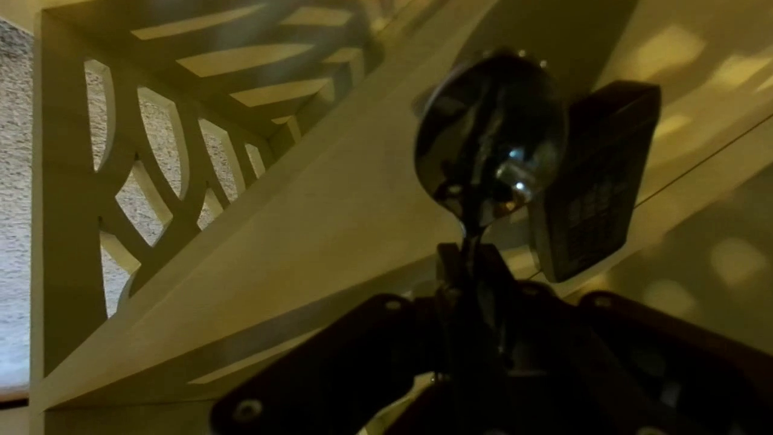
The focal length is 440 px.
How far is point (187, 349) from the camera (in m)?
0.19
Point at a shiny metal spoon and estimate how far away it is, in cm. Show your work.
Location: (492, 128)
Edges: (435, 199), (548, 74)
Size in the image = sqrt((548 - 435)^2 + (199 - 74)^2) = 169 px
Physical size ≈ 4.8 cm
Depth = focal length * physical size / size in the image = 440 * 4.8 / 169 = 12.5 cm
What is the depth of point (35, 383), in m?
0.19
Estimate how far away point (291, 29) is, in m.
0.45
